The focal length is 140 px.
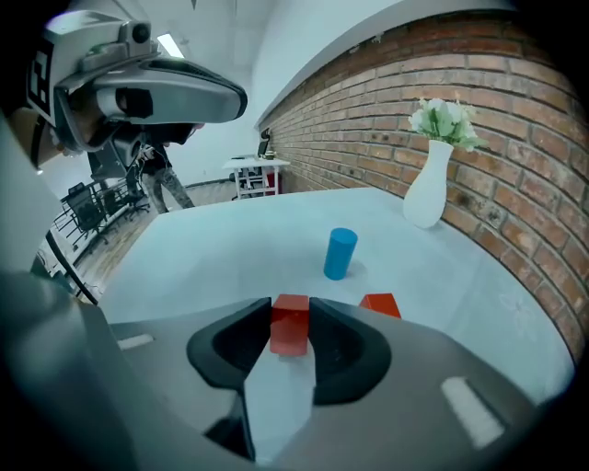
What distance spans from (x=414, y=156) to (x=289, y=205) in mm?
455

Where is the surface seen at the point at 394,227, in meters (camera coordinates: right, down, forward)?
(0.226, -0.013, 0.271)

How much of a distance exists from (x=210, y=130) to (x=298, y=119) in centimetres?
298.2

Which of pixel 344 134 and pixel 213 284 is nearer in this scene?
pixel 213 284

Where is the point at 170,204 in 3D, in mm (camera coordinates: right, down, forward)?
(-2435, -576, 2274)

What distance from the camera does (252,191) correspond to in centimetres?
122.0

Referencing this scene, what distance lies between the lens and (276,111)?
1548 millimetres

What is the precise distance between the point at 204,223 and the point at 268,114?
2546mm

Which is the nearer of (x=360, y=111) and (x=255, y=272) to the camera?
(x=255, y=272)

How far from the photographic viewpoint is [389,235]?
24.6cm

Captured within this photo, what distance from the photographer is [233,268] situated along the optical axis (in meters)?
0.182

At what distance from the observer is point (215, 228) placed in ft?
0.862

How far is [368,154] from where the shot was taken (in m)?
0.527

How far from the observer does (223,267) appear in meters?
0.182

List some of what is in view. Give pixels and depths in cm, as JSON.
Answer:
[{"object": "upright blue cylinder", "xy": [339, 253], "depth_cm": 14.7}, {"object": "red block", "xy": [289, 327], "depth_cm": 10.1}]

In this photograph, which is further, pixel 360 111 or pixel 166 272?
pixel 360 111

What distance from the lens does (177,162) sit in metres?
2.753

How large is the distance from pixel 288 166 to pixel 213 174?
2.747m
